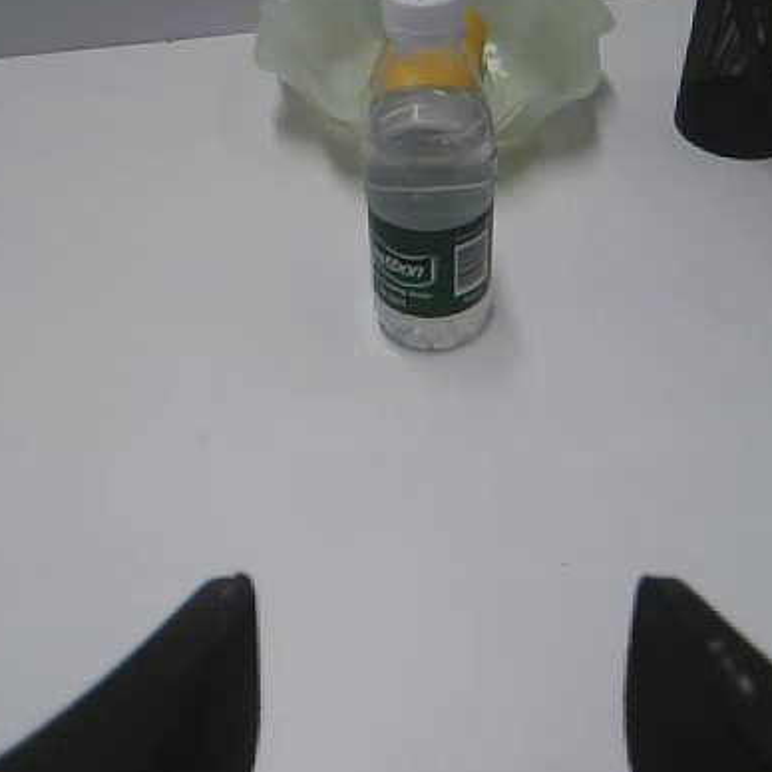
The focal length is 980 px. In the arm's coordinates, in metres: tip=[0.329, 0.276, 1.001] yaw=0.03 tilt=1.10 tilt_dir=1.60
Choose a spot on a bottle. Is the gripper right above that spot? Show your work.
Bottle: at (428, 130)
Where the gripper would land: below the image
Gap right in the image: about 0.001 m
Gap up in the image: about 0.283 m
Image right, in the arm's axes = (cos(yaw), sin(yaw)) = (cos(0.03), sin(0.03)) = (1.000, 0.030)
Image up, in the arm's axes = (-sin(yaw), cos(yaw)) = (-0.030, 1.000)
Move = gap right * image right + gap up * image up = 0.001 * (1.000, 0.030) + 0.283 * (-0.030, 1.000) = (-0.007, 0.283) m
Goal = tip + move = (0.329, 0.276) + (-0.007, 0.283) = (0.322, 0.559) m
Length of the move = sqrt((-0.007)^2 + 0.283^2) = 0.283 m
Lined up (within 0.02 m)? 0.283 >= 0.02, so no
